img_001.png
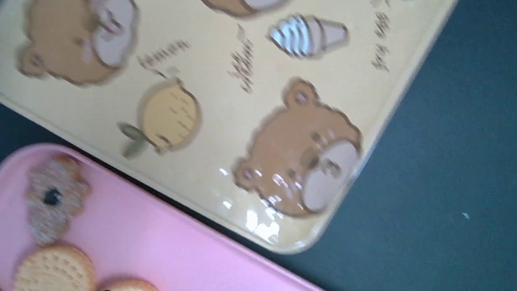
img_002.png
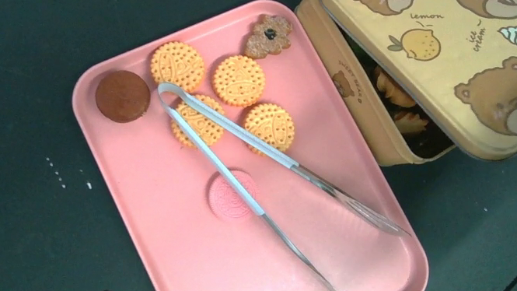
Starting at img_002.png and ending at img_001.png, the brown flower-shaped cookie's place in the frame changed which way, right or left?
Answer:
left
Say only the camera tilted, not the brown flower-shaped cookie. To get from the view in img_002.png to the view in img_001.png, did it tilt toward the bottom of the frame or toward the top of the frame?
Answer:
toward the top of the frame
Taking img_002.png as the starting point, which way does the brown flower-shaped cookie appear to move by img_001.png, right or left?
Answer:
left
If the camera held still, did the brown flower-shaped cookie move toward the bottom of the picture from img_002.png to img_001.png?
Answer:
yes
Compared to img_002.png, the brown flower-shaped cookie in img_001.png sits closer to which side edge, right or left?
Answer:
left
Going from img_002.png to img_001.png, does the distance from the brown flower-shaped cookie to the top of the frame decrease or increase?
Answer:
increase
